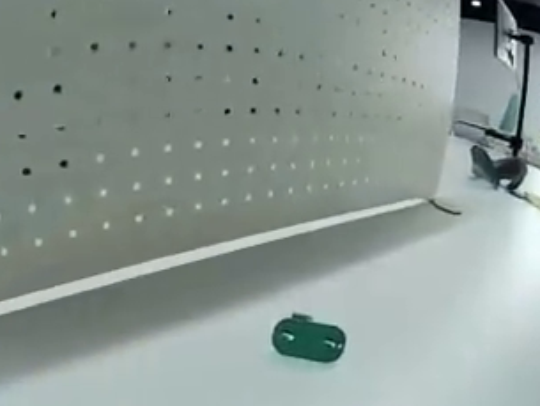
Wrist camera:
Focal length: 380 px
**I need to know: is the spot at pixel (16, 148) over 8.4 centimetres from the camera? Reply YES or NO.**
YES

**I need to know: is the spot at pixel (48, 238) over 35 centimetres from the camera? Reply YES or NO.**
NO

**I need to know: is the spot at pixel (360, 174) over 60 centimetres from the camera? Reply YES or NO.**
NO

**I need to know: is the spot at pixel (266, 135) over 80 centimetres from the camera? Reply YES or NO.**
NO

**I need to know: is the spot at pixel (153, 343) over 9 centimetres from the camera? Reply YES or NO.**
YES

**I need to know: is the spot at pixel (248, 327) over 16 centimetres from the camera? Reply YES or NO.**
YES

